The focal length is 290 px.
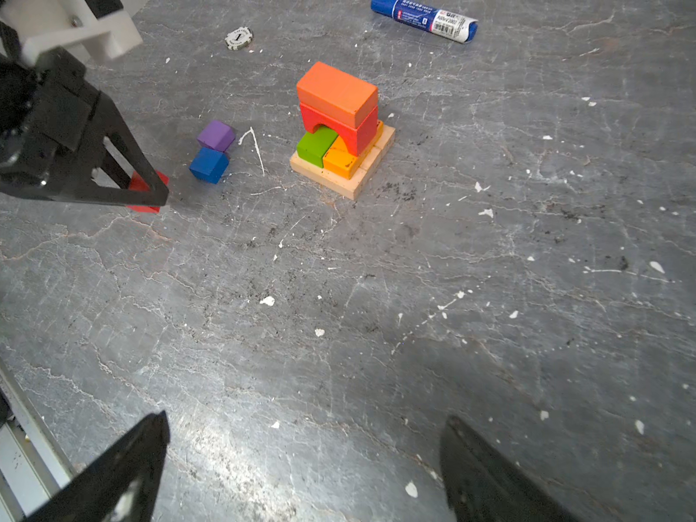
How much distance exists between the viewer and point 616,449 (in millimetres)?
206

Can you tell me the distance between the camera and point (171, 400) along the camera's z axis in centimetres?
22.1

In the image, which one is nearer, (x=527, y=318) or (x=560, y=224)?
(x=527, y=318)

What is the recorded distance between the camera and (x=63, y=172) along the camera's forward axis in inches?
5.66

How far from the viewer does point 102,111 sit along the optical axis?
0.525 feet

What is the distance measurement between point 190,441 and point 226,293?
0.365ft

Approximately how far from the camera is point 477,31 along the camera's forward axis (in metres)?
0.346

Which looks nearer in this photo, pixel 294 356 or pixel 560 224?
pixel 294 356

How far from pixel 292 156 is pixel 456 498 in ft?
0.878

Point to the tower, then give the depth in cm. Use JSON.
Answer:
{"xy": [339, 131], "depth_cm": 24.7}

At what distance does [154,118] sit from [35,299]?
239 millimetres

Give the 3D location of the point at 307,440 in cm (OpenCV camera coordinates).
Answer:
(-3.0, 12.1, 21.0)

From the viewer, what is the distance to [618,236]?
0.254 meters

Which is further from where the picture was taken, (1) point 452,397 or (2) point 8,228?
(2) point 8,228

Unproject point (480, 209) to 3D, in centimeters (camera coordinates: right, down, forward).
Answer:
(10.9, -4.1, 26.9)

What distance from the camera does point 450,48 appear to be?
34.1cm

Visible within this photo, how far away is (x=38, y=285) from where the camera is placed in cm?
26.6

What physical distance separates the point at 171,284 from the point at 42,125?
6.11 inches
